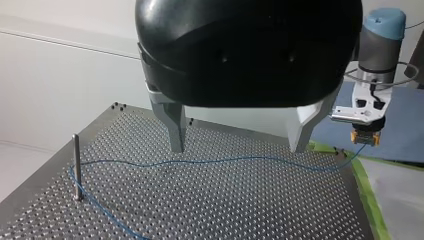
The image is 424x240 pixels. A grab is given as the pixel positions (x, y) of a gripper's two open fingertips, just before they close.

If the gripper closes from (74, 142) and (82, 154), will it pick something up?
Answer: Yes

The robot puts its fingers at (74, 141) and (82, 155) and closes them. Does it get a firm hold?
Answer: Yes

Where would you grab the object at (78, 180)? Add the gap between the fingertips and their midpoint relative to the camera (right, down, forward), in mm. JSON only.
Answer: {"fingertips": [[62, 152], [89, 145]], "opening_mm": 51, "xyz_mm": [-270, 37, 591]}

